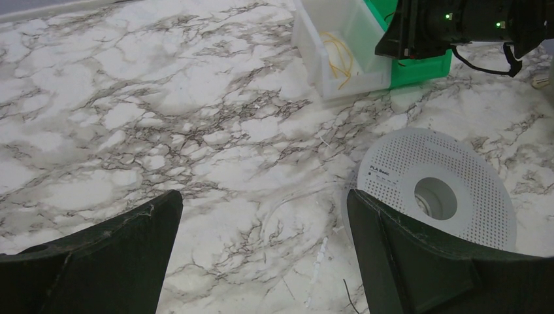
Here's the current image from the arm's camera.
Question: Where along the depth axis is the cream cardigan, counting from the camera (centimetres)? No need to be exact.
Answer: Cream cardigan not visible.

